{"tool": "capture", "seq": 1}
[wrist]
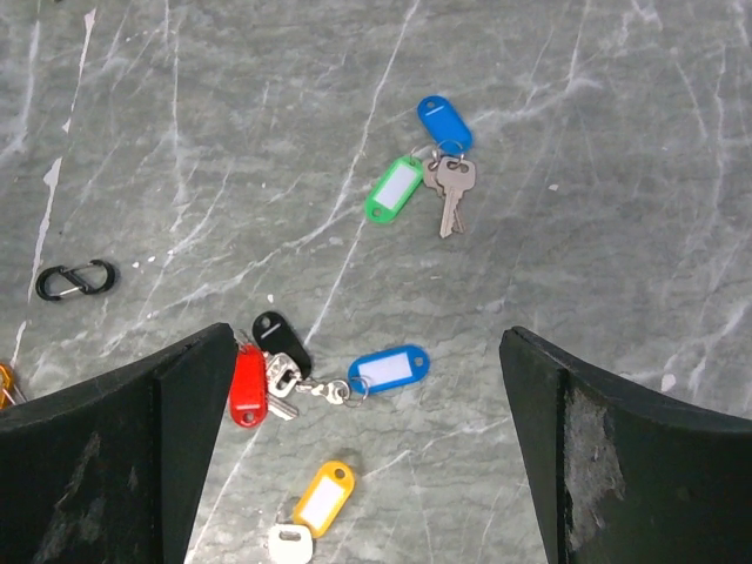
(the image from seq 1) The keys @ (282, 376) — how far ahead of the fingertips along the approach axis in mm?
49 millimetres

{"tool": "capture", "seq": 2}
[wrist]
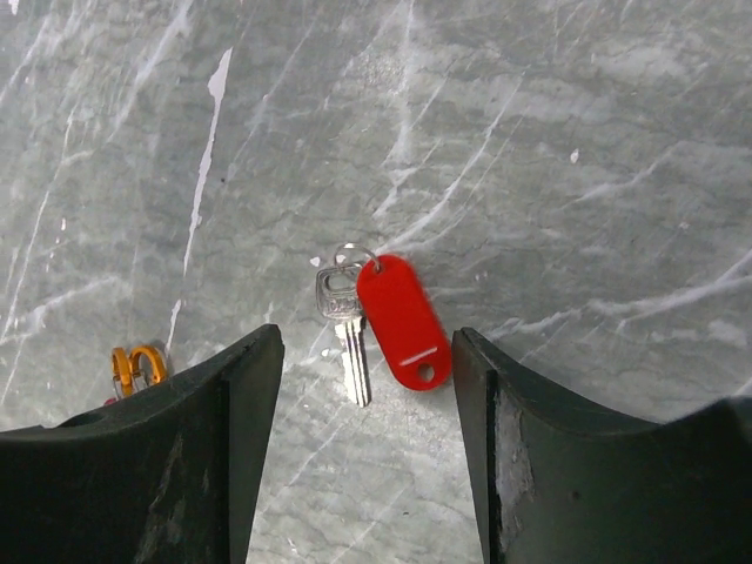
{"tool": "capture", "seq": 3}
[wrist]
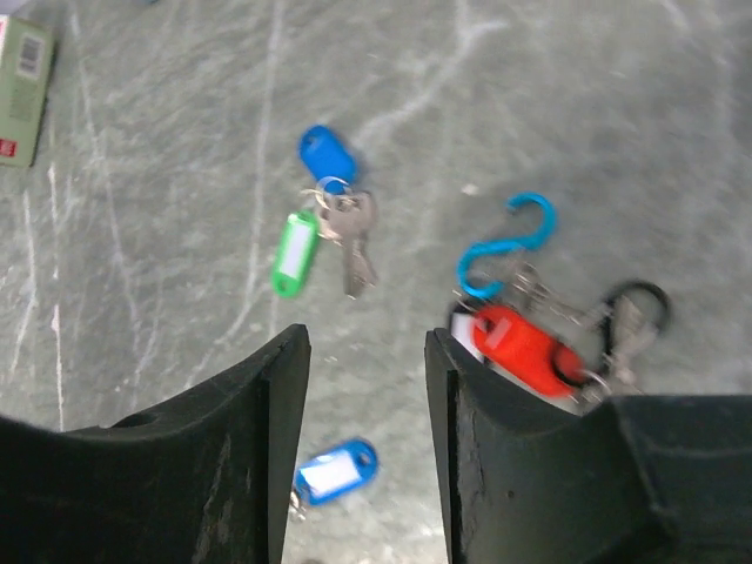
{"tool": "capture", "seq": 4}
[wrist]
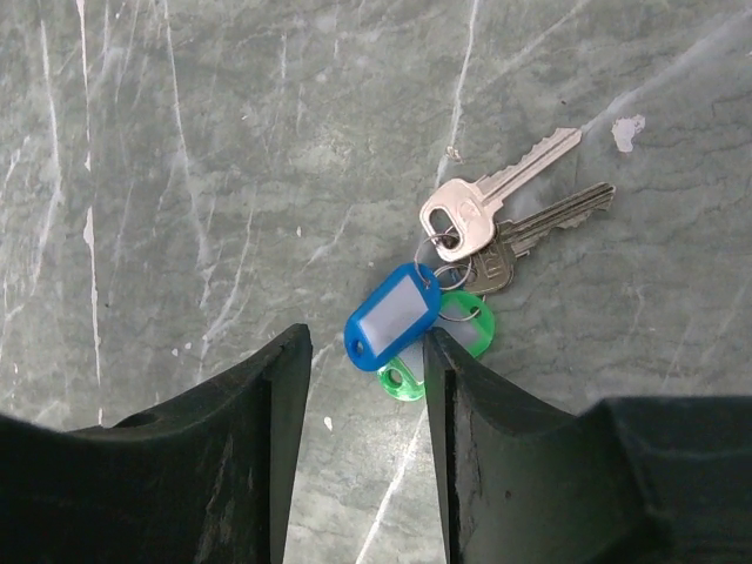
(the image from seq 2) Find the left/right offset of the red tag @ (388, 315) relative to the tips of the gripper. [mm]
right 4 millimetres

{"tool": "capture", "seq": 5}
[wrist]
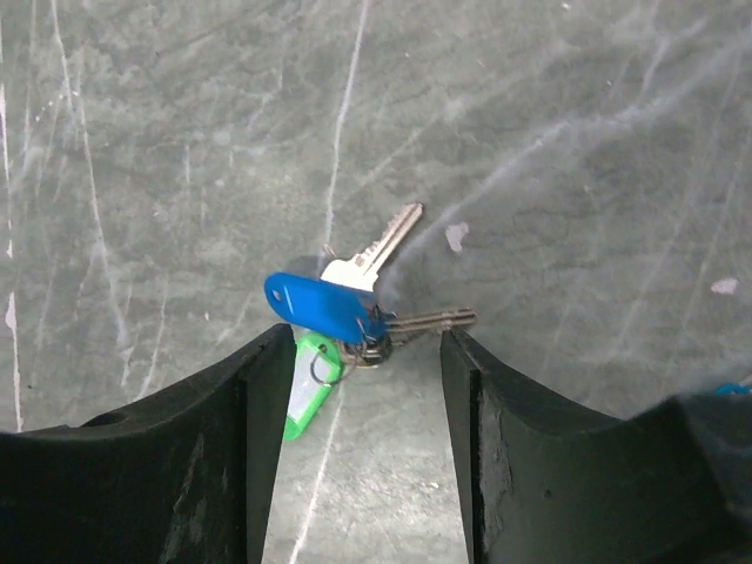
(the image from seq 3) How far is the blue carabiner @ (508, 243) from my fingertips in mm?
80 millimetres

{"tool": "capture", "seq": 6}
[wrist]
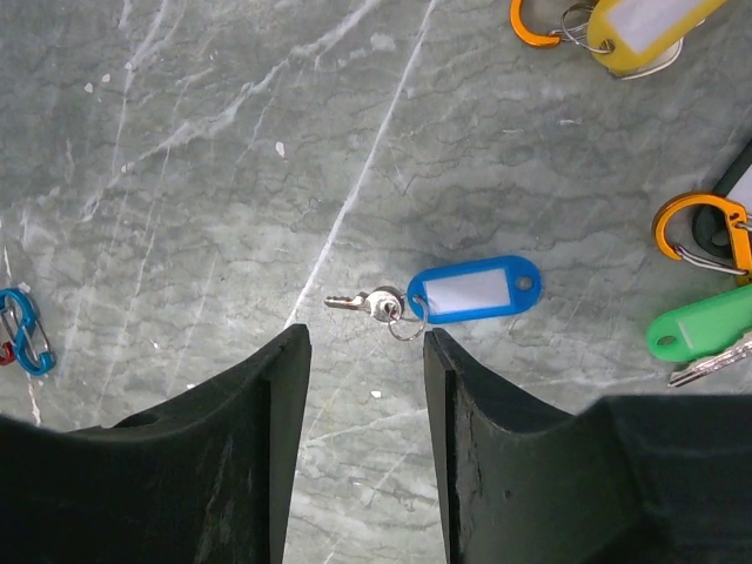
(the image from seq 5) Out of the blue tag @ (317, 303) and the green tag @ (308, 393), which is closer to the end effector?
the blue tag

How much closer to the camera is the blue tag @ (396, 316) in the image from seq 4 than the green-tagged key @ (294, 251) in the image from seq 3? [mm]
102 millimetres

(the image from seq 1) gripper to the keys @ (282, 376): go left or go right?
left

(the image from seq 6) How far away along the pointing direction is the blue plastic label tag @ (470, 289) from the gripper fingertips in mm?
22 millimetres

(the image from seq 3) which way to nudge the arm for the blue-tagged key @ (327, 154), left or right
left

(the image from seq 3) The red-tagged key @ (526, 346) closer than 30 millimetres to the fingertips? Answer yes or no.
no

